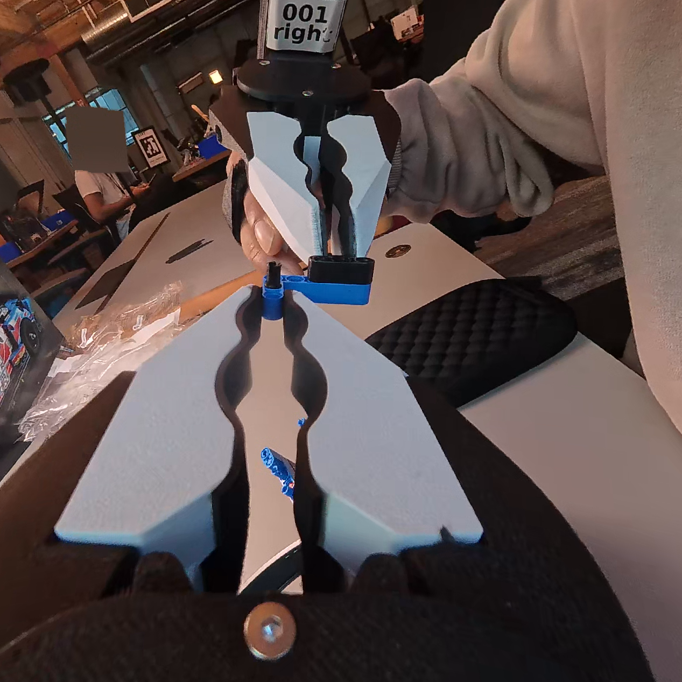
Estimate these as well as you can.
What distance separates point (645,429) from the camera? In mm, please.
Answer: I'd say 298mm.
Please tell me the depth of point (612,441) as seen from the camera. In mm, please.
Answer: Approximately 299mm.
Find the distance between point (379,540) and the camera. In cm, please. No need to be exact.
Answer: 7cm.
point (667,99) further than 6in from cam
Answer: Yes
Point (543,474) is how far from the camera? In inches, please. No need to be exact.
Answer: I'd estimate 12in.
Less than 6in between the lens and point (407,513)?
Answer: Yes
